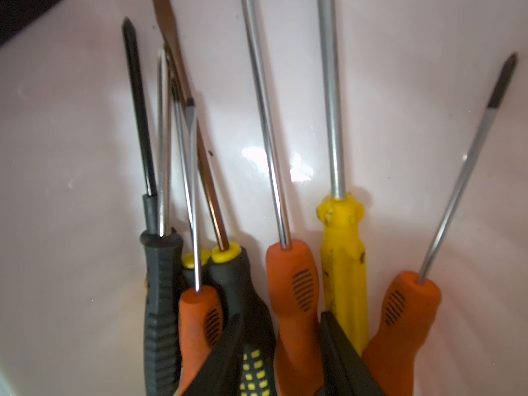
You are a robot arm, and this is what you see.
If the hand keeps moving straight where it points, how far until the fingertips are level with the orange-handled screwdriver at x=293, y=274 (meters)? 0.007 meters
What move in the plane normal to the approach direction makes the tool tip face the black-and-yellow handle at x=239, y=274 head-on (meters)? left by 0.022 meters, up by 0.014 meters
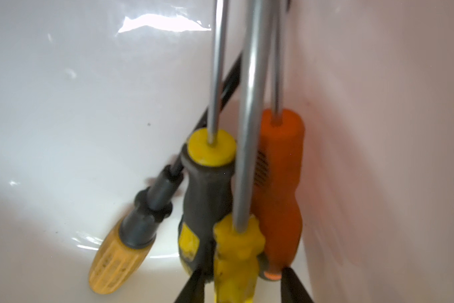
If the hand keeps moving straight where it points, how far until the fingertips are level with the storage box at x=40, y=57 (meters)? 0.036 meters
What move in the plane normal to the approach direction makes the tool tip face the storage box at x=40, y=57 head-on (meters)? left by 0.087 meters, up by 0.080 meters
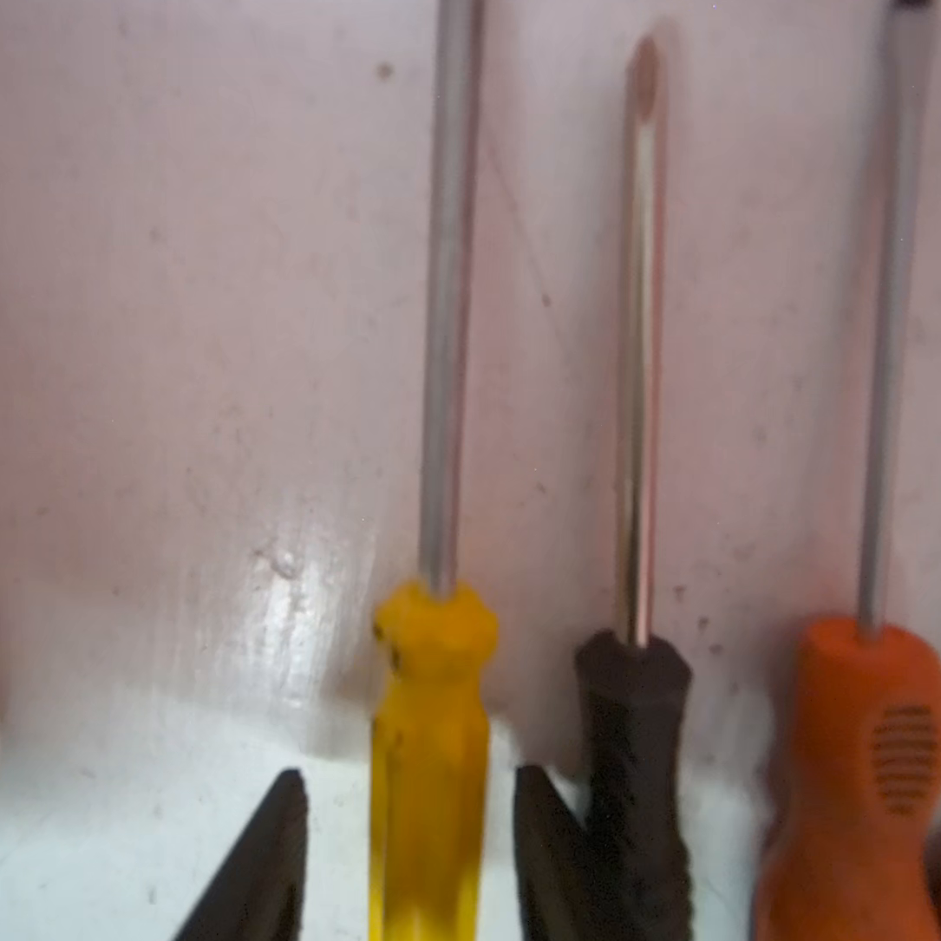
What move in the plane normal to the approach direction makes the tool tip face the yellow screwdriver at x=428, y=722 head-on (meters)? right by 0.000 meters, up by 0.021 meters
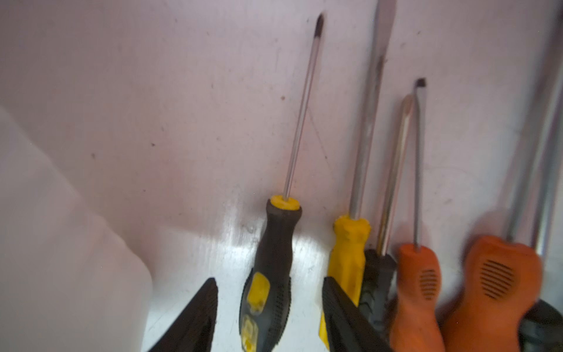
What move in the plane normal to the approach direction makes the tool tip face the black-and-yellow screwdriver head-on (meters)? left by 0.001 meters, up by 0.012 meters
